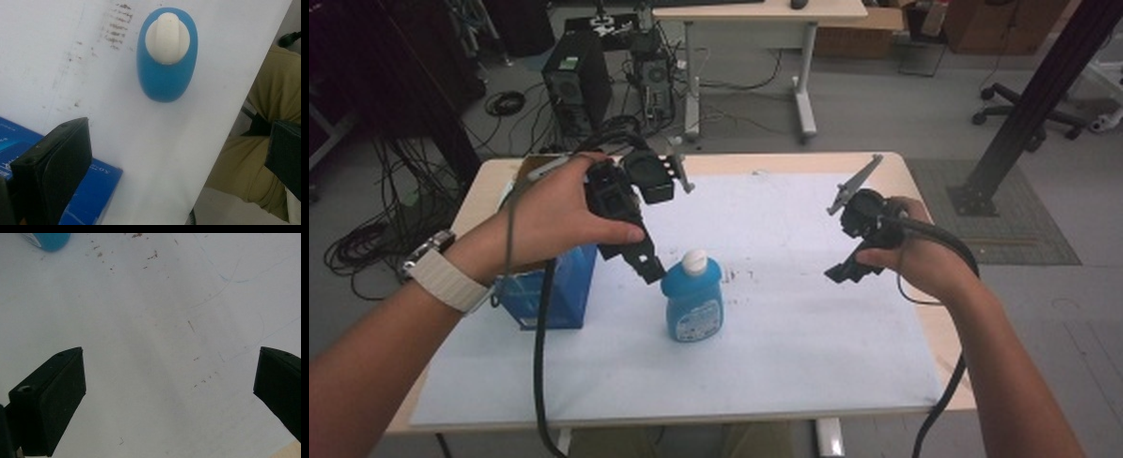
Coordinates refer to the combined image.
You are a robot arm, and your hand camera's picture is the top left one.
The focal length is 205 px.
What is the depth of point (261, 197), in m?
0.483
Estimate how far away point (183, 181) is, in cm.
35.8
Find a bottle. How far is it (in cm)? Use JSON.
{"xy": [167, 56], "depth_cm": 14.8}
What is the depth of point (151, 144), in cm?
35.1
